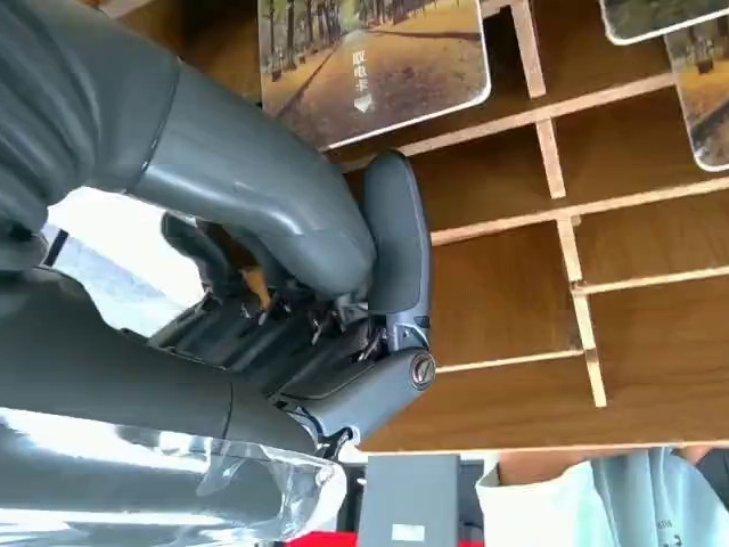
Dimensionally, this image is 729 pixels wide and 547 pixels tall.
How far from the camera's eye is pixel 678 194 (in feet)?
0.369

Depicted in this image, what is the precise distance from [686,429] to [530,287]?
0.065 metres

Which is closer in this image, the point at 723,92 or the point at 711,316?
the point at 723,92

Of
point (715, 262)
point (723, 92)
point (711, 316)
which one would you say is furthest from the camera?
point (711, 316)

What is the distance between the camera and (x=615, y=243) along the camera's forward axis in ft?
0.452

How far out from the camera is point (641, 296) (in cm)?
17.7

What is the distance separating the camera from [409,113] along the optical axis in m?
0.107

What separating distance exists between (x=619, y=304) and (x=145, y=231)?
9.88 inches

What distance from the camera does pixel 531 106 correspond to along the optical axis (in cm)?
11.4

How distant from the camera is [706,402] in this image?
14.9 centimetres

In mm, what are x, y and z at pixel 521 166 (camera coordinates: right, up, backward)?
(45, 30, -139)

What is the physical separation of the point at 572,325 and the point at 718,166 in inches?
2.96

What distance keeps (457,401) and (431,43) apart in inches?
5.32

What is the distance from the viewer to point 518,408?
0.590ft

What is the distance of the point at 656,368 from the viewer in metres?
0.162

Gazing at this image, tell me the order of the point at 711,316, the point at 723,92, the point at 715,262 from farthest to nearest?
the point at 711,316 > the point at 715,262 > the point at 723,92

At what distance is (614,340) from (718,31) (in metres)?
0.110

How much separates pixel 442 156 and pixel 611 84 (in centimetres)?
6.0

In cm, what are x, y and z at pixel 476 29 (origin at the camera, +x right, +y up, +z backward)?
(2.3, 5.1, -10.1)

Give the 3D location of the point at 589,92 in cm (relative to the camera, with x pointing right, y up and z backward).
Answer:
(5.0, 4.0, -10.8)

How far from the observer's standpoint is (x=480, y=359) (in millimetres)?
167

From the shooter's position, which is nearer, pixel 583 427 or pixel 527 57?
pixel 527 57

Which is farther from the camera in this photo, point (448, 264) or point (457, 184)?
point (448, 264)
